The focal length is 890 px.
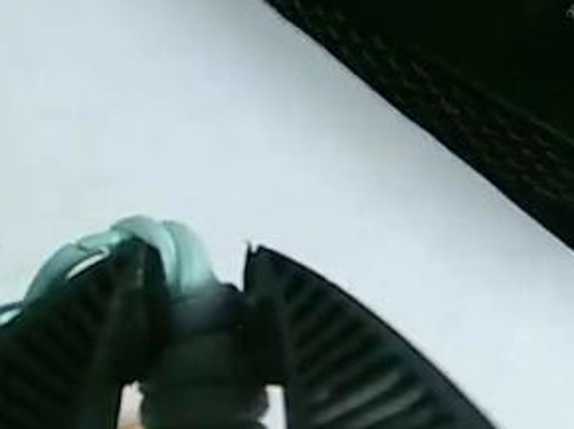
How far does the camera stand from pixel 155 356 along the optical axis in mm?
131

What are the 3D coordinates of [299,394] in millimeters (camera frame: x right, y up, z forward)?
(1, -21, 106)

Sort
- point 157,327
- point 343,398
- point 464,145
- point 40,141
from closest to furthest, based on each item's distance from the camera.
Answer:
point 343,398 → point 157,327 → point 40,141 → point 464,145

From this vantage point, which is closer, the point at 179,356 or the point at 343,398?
the point at 343,398

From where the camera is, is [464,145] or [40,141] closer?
[40,141]

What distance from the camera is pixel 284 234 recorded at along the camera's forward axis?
42.3 cm

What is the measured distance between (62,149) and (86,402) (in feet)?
1.01

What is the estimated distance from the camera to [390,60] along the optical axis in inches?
25.24

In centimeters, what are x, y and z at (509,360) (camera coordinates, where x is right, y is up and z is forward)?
(10.6, -6.9, 43.9)

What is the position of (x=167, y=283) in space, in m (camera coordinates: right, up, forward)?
(-0.018, -0.010, 0.136)

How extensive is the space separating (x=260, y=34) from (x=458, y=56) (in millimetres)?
182

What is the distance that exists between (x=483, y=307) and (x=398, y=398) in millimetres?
358

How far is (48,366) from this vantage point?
0.11 metres

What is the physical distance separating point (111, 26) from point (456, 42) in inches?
10.27

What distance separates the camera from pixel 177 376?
131 mm

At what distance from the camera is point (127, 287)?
0.12 m

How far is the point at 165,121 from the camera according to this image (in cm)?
42.8

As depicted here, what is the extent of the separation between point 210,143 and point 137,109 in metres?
0.04

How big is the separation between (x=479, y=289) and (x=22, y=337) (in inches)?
14.46

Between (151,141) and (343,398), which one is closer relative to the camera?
(343,398)

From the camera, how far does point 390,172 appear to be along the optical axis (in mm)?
471

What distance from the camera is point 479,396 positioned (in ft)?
1.38

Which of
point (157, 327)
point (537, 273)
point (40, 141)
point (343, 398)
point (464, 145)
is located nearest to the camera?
point (343, 398)
